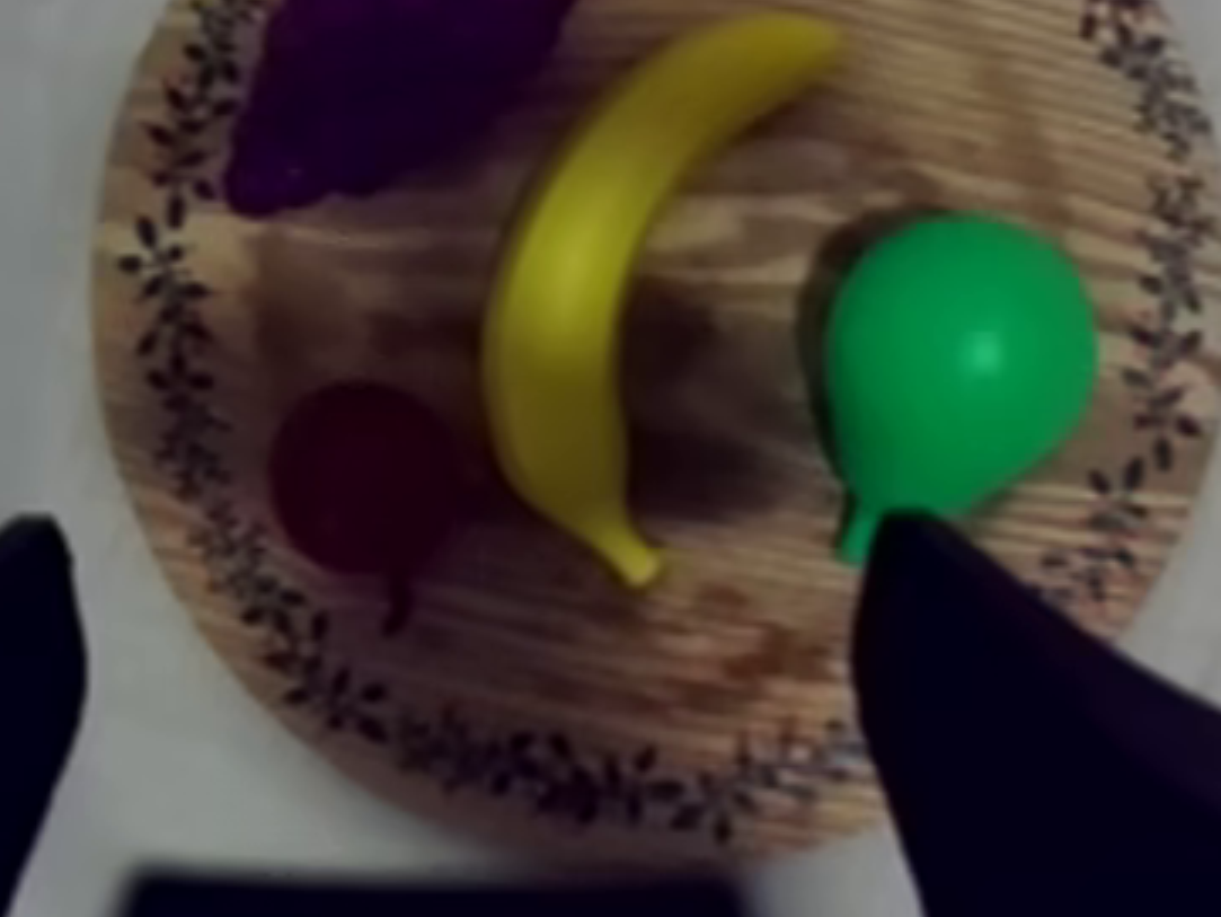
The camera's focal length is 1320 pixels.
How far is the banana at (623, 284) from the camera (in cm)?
32.2
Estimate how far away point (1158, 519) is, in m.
0.32
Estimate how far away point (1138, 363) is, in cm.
31.8
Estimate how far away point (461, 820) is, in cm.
33.0
